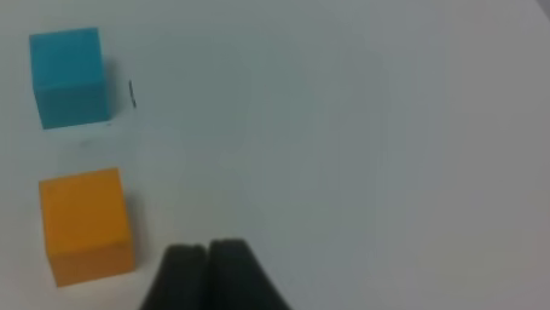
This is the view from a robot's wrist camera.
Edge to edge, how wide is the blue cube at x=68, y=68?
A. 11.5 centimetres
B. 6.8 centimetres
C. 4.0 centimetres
C.
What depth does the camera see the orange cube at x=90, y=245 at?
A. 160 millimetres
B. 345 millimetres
B.
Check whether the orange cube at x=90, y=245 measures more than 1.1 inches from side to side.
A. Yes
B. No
A.
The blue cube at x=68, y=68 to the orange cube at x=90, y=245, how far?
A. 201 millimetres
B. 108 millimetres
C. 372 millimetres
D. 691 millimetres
B.
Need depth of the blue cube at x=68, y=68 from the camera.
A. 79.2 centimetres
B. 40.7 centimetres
B.
